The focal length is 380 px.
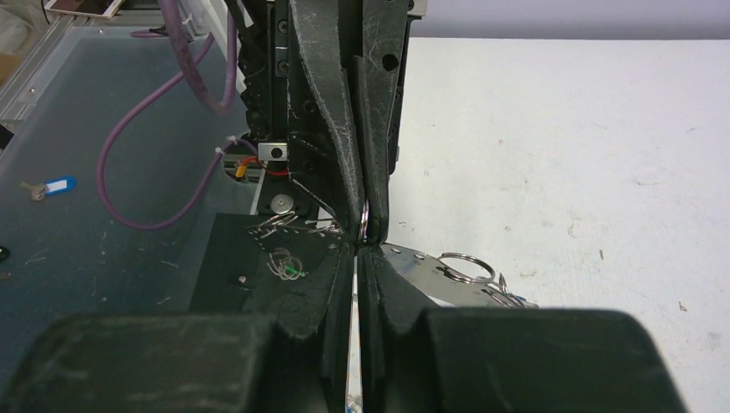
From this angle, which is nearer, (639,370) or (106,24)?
(639,370)

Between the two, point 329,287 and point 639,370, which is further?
point 329,287

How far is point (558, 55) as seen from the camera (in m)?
0.607

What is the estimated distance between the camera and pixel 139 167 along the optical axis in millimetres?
536

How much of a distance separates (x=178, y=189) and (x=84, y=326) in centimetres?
53.3

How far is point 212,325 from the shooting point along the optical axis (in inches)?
1.30

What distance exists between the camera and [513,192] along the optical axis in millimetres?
486

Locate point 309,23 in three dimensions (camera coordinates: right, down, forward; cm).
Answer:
(-2.3, -7.8, 15.9)

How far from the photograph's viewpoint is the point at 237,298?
1.415ft

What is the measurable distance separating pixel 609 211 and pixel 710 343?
0.548 ft

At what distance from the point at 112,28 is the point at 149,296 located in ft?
1.850

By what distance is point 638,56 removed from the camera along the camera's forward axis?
23.48 inches

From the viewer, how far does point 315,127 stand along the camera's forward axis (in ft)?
0.605

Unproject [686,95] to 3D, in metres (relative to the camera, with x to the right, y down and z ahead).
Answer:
(0.483, -0.164, 0.550)

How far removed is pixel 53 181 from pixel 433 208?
0.538 m

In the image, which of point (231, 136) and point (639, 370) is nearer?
point (639, 370)

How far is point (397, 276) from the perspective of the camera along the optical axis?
0.342 feet
